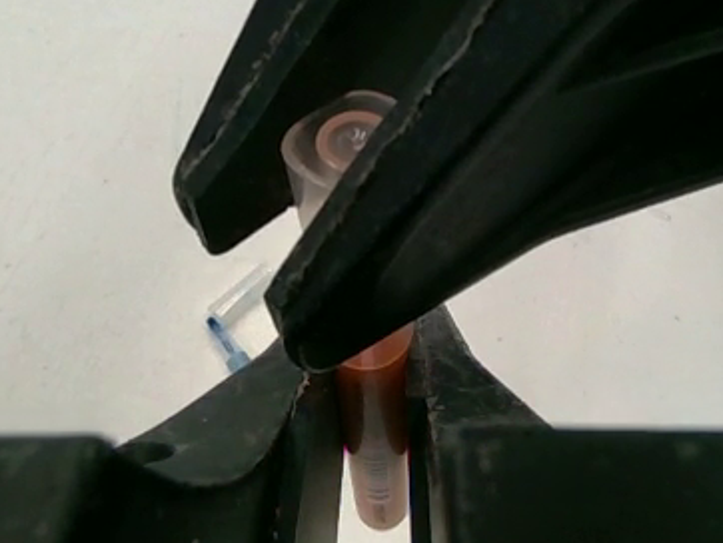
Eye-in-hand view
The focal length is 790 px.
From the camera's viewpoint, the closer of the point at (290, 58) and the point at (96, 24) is the point at (290, 58).
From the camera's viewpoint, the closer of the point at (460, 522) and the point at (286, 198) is the point at (460, 522).
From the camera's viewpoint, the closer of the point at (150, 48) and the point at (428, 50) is the point at (428, 50).
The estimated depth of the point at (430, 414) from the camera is 89 millimetres.
